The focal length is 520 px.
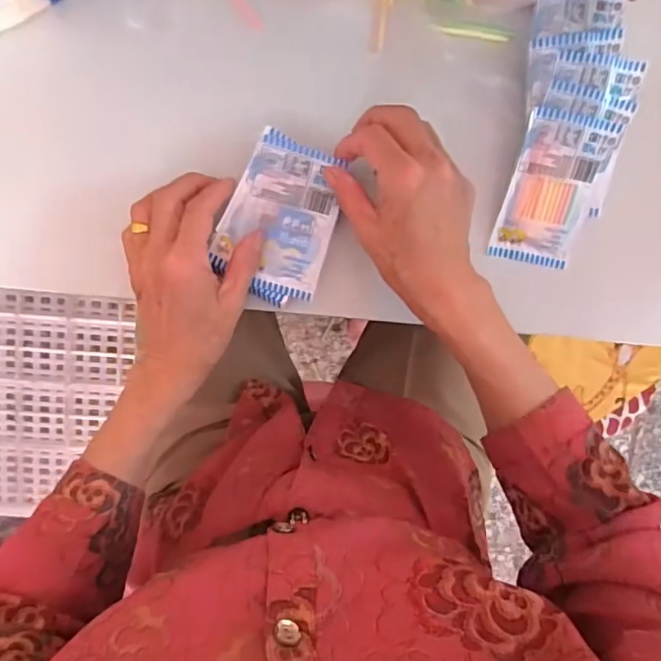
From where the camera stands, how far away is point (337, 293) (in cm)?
41.9

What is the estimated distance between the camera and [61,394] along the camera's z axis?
0.72 meters

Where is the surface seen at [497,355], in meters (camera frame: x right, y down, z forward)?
(0.109, 0.019, 0.346)

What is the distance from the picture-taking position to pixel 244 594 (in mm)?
264

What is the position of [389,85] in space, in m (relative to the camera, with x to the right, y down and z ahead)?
(0.042, -0.178, 0.417)

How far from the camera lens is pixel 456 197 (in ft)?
1.13

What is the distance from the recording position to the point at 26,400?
71.4 cm

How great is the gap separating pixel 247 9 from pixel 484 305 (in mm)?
273

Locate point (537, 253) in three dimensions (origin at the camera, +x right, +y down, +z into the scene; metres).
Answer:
(0.161, -0.057, 0.426)

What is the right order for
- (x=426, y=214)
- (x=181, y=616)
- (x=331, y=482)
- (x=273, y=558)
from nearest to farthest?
1. (x=181, y=616)
2. (x=273, y=558)
3. (x=426, y=214)
4. (x=331, y=482)

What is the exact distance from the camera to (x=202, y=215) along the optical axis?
1.161ft

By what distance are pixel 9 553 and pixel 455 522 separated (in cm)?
33.1

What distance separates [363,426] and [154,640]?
288mm

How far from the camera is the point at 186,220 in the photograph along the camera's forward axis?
0.36 meters

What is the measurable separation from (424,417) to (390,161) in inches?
10.88

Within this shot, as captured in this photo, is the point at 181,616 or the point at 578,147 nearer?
the point at 181,616

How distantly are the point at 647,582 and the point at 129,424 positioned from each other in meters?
0.34

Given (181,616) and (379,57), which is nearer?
(181,616)

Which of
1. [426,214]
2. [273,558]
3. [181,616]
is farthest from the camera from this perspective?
[426,214]

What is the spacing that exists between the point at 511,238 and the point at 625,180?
0.321 ft

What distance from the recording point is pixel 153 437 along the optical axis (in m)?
0.35

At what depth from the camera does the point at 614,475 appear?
0.33 meters

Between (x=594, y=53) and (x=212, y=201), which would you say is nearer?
(x=212, y=201)
